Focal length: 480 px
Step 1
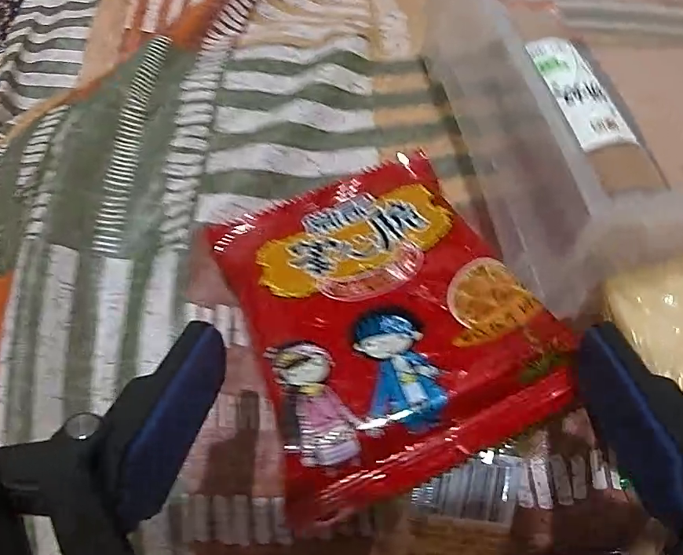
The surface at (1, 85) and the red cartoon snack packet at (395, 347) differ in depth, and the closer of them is the red cartoon snack packet at (395, 347).
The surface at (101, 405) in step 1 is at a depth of 0.163 meters.
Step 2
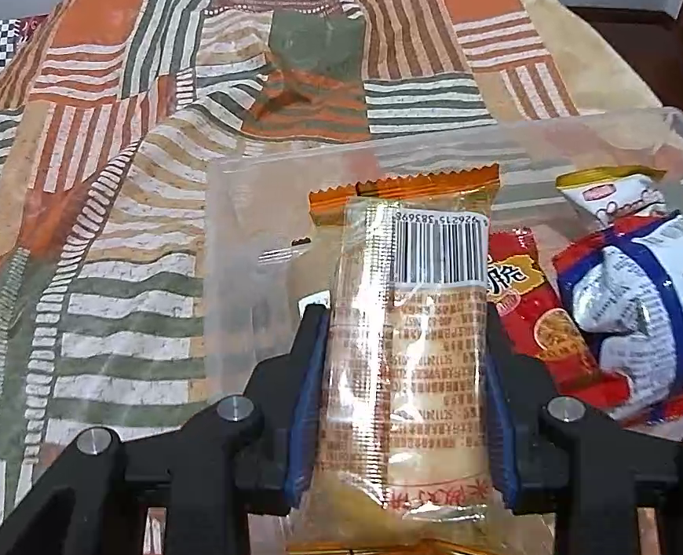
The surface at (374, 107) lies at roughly 0.457 meters from the camera.
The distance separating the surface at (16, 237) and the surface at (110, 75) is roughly 0.219 meters.
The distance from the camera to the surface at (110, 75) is 0.478 meters.
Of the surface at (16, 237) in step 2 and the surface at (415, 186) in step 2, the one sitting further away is the surface at (16, 237) in step 2.
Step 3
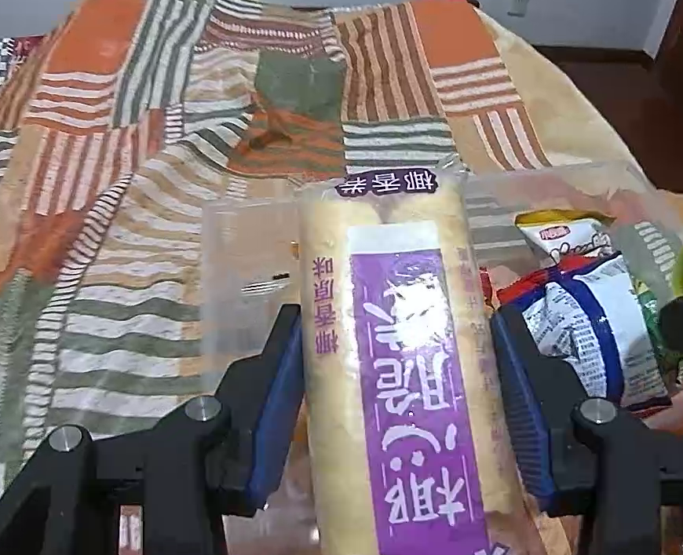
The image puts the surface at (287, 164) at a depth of 0.464 meters.
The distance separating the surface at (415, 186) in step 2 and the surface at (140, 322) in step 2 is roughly 0.181 meters.
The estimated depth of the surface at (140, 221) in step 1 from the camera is 0.194 meters.
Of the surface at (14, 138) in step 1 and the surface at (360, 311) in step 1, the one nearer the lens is the surface at (360, 311) in step 1.
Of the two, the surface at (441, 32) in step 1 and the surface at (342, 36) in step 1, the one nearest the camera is the surface at (441, 32) in step 1.
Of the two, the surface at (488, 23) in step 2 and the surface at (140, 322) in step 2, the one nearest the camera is the surface at (140, 322) in step 2.
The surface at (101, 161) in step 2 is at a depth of 0.432 meters.
